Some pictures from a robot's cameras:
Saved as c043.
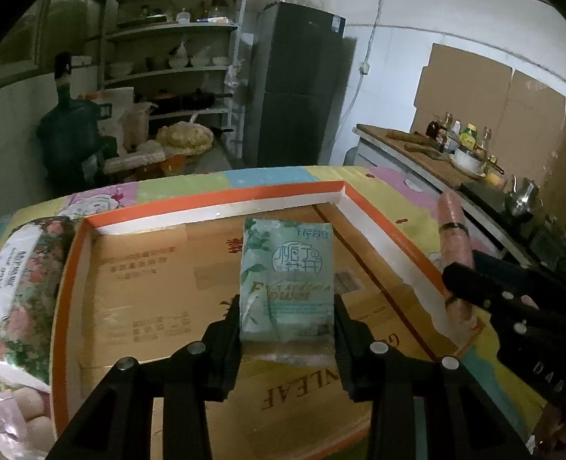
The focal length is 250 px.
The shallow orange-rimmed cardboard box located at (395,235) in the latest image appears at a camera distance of 22.9 centimetres.
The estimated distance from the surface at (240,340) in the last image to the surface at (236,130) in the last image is 214.3 centimetres.
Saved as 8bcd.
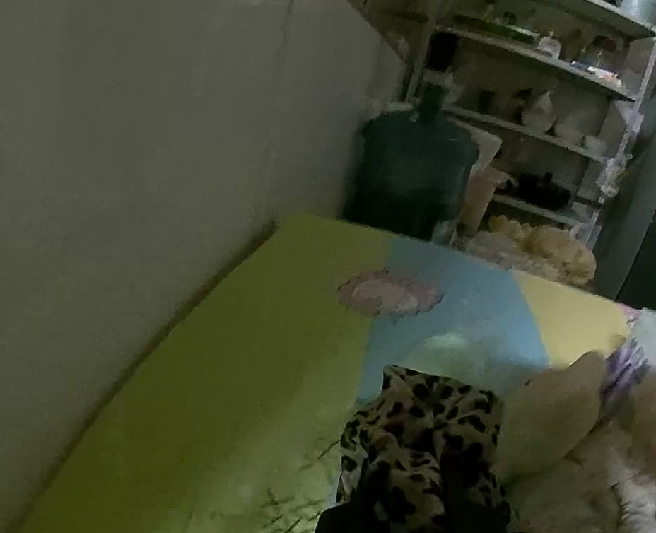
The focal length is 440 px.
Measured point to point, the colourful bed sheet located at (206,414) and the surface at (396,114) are 85.7 centimetres apart.
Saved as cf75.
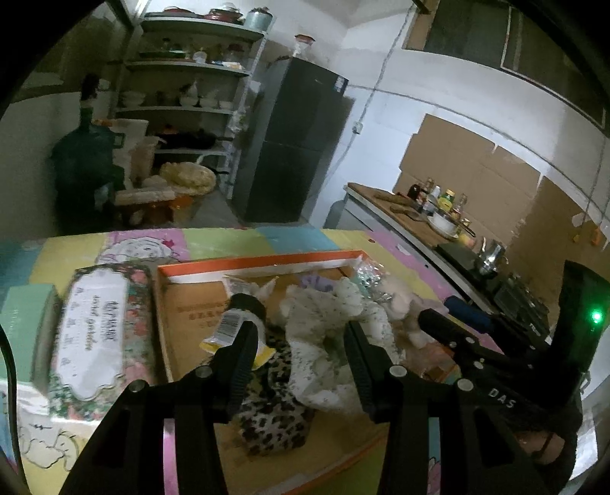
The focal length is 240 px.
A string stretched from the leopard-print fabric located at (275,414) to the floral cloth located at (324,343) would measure 6.6 centimetres.
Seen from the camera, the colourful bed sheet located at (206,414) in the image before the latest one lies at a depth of 19.0 centimetres.
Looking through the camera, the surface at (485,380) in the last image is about 9.1 centimetres away.
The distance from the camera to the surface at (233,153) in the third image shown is 186.5 centimetres.
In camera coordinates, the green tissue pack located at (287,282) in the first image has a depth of 10.4 centimetres.
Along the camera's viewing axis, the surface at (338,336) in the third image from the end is 8.8 centimetres out.
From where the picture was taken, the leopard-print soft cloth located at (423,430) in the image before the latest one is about 11.1 centimetres away.
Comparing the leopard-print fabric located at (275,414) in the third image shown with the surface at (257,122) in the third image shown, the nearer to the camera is the leopard-print fabric located at (275,414) in the third image shown.
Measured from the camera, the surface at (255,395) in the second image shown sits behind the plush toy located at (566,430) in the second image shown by 6.3 centimetres.
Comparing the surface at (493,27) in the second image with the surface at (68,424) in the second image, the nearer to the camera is the surface at (68,424) in the second image.
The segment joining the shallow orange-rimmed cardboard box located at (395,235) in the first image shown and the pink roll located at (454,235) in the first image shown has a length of 9.7 centimetres.
